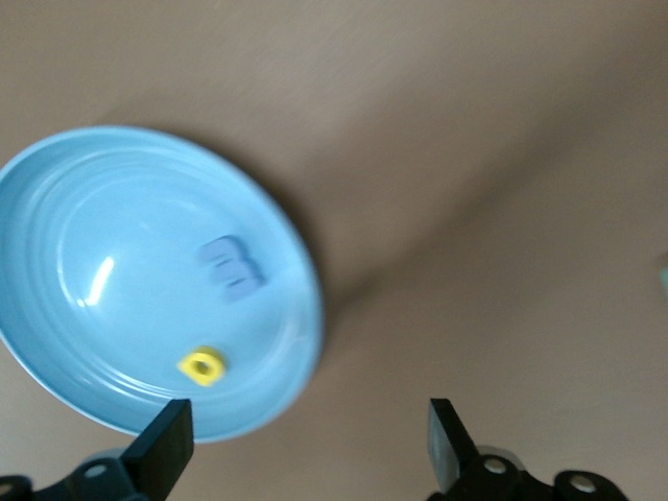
Prompt: The yellow round-bowled letter at (x=203, y=365) — depth? Give it in mm.
Response: around 261 millimetres

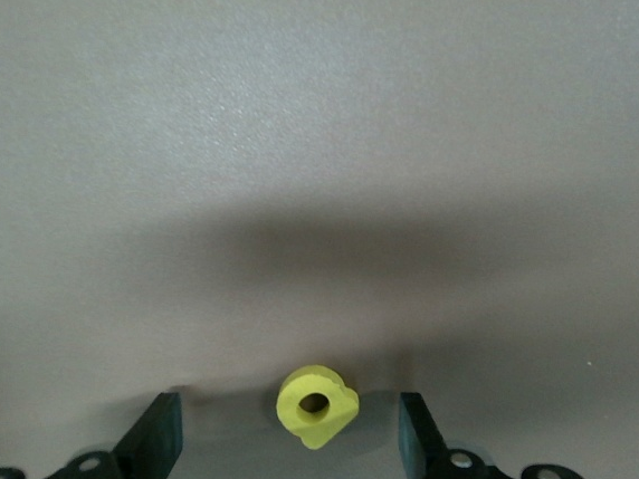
Prompt: The surface at (x=419, y=16) — depth? Give it in mm.
Response: around 134 millimetres

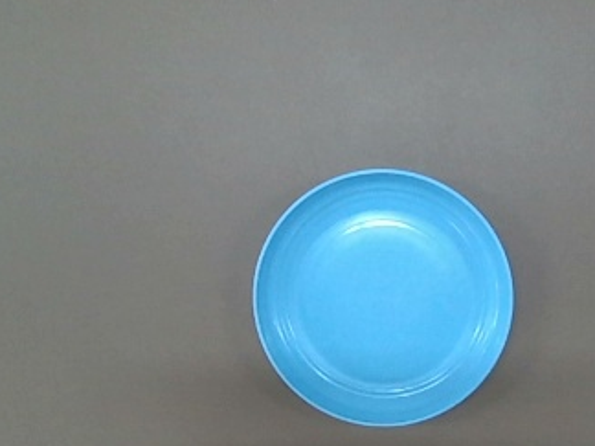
Prompt: The surface at (x=366, y=111) — depth? Give it in mm.
Response: around 559 millimetres

